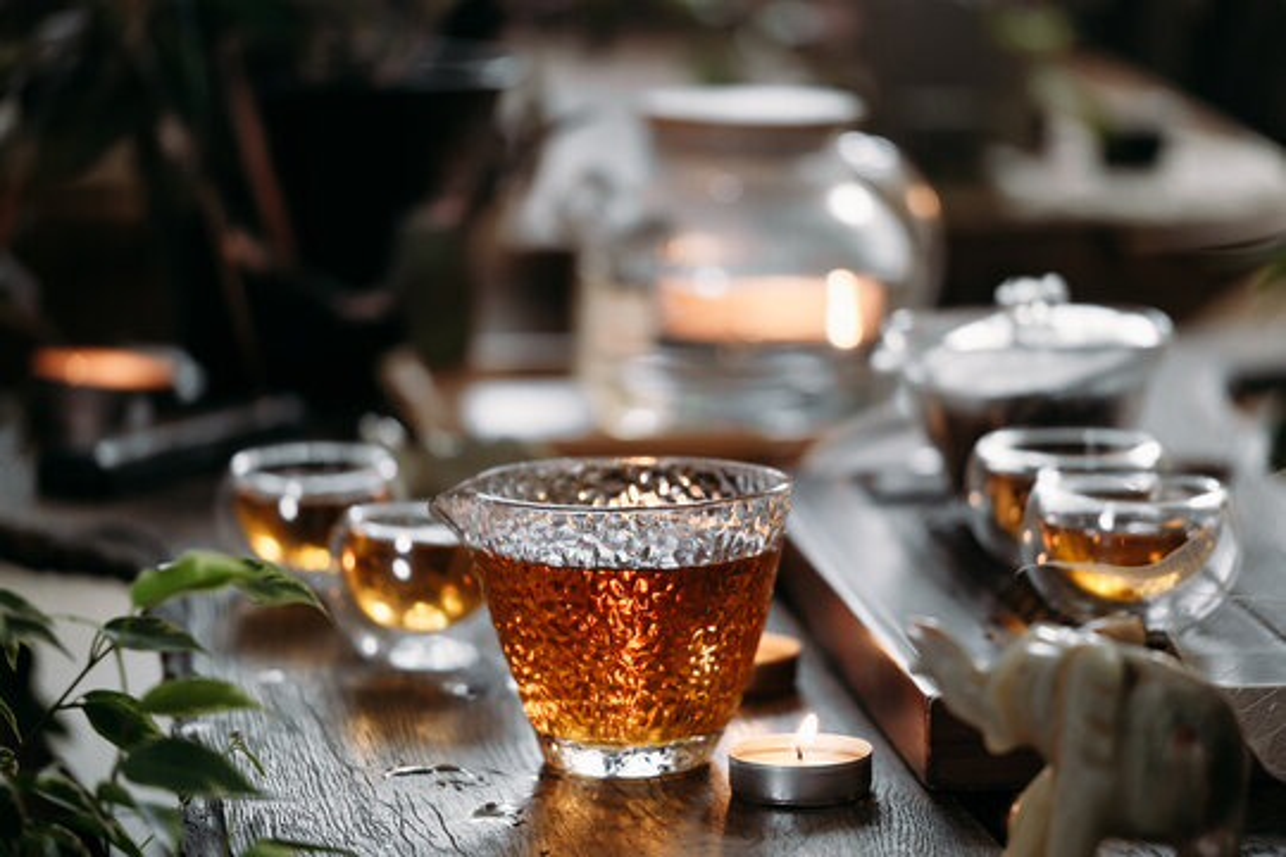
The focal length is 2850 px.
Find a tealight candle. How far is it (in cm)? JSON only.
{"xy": [801, 767], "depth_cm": 77.2}
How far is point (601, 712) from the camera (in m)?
0.788
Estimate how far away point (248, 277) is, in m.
1.304
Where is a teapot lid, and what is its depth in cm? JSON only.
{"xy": [1029, 343], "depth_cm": 103.8}
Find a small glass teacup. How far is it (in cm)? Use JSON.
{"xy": [1132, 546], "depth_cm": 84.7}
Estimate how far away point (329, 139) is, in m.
1.285
